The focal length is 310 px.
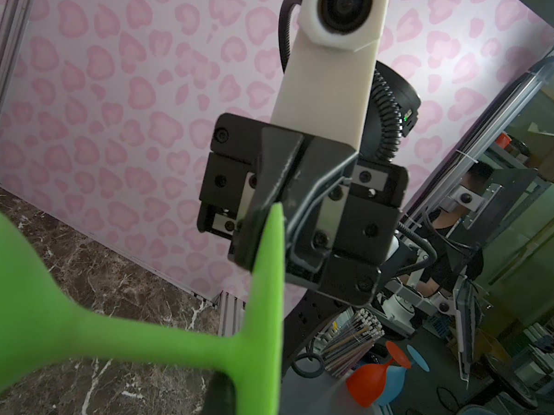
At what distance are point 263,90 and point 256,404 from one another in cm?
72.4

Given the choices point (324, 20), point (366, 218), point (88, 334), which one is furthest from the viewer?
point (366, 218)

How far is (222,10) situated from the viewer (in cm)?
64.7

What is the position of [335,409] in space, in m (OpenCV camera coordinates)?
(0.141, 0.478, 0.846)

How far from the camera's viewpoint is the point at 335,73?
14.5cm

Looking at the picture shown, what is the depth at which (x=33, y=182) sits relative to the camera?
0.747 m

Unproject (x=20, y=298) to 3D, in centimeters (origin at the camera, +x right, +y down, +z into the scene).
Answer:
(-6.7, 2.2, 7.4)

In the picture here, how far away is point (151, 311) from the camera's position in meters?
0.701

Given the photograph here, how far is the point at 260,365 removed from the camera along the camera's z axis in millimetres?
66

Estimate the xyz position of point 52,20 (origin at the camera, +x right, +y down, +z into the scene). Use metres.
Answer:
(-0.498, -0.389, 0.607)

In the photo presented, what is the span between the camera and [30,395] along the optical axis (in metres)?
0.443

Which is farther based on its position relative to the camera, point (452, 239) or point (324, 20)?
point (452, 239)

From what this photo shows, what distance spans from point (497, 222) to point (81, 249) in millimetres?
907

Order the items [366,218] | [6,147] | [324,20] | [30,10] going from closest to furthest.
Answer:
[324,20]
[366,218]
[30,10]
[6,147]

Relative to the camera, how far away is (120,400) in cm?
52.3

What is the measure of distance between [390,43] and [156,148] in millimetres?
596

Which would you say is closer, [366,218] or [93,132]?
[366,218]

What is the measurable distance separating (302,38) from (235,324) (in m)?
0.804

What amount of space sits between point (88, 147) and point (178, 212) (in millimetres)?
278

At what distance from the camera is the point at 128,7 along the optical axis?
61.9 centimetres

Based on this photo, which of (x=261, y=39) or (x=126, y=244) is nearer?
(x=261, y=39)

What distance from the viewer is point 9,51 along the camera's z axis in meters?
0.602

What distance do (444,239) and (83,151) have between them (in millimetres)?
904
